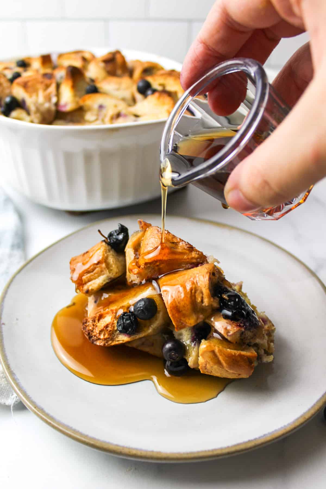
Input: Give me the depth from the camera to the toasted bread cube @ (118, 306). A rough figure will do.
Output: approximately 39 centimeters
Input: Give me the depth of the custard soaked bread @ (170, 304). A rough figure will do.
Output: approximately 37 centimeters
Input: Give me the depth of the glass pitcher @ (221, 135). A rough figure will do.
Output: approximately 38 centimeters
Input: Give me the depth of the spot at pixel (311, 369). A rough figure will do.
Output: approximately 37 centimeters
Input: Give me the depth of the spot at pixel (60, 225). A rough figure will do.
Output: approximately 53 centimeters
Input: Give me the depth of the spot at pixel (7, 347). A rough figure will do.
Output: approximately 38 centimeters
